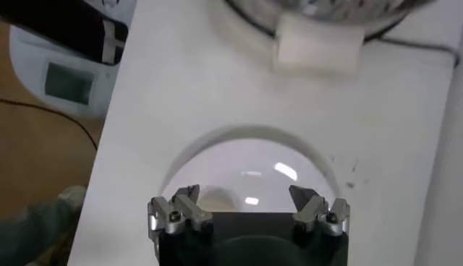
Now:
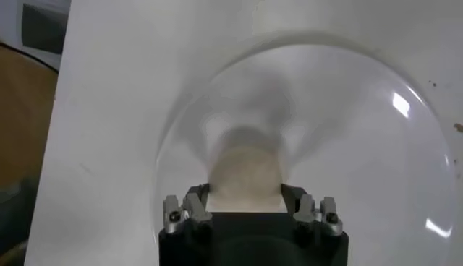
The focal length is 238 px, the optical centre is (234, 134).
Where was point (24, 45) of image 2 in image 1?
[46, 94]
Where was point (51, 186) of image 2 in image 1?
[86, 221]
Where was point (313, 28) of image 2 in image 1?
[257, 124]
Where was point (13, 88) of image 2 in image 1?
[27, 124]
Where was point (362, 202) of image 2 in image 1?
hidden
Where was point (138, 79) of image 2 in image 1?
[147, 153]
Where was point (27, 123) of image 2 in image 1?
[36, 155]
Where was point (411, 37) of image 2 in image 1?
[318, 130]
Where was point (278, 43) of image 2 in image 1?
[235, 133]
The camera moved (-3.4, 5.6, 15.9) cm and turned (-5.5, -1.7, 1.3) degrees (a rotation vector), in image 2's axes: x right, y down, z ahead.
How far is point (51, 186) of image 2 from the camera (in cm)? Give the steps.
Same point in image 1: (86, 221)
Lens distortion: small
Corrected for the turn = (86, 221) rotated by (5.5, 1.7, -1.3) degrees = (101, 198)
Shift in x = 101 - 51 = 50 px
Pixels from centre = 101 - 234 = -133 px
Depth = (focal length * move right - pixels from centre * move ahead) / shift = (238 * (-3.4) - (-133) * 15.9) / 50 = (-809.2 - (-2114.7)) / 50 = 1305.5 / 50 = 26.1 cm
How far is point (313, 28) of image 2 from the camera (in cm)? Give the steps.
Same point in image 1: (257, 124)
Lens distortion: small
Corrected for the turn = (257, 124) rotated by (5.5, 1.7, -1.3) degrees = (264, 100)
Shift in y = 100 - 28 = 72 px
Pixels from centre = 100 - 134 = -34 px
Depth = (focal length * move down - pixels from centre * move ahead) / shift = (238 * 5.6 - (-34) * 15.9) / 72 = (1332.8 - (-540.6)) / 72 = 1873.4 / 72 = 26.0 cm
